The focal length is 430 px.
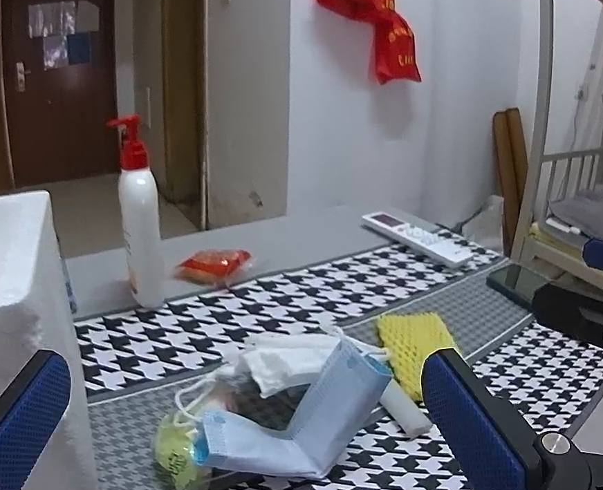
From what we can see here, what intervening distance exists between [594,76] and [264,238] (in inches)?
85.92

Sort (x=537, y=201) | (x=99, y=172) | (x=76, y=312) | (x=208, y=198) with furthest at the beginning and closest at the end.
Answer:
1. (x=99, y=172)
2. (x=208, y=198)
3. (x=537, y=201)
4. (x=76, y=312)

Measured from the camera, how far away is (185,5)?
7.925 ft

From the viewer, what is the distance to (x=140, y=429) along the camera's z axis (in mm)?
283

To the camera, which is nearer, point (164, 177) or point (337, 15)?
point (337, 15)

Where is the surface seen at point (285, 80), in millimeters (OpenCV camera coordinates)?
(-46, -588, 1448)

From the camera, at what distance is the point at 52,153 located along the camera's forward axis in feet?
10.68

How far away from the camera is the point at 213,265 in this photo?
48.7 centimetres

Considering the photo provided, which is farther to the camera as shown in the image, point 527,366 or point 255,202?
point 255,202

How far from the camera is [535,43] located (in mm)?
2005

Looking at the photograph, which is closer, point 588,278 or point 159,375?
point 159,375

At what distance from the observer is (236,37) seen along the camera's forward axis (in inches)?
66.20

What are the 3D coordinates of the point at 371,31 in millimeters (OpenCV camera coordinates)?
(298, -831, 1514)

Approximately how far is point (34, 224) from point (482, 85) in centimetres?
227.0

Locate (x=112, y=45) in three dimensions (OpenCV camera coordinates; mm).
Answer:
(-1631, -1768, 3196)

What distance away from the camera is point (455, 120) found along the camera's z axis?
77.39 inches

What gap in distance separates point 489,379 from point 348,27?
4.750 feet

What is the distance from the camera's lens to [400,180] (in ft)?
6.18

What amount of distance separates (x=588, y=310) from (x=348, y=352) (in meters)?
0.15

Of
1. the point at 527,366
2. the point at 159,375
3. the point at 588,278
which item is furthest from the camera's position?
the point at 588,278

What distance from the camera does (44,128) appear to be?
10.279ft

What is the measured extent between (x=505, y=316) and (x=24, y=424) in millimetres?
480

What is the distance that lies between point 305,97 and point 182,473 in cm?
142.0
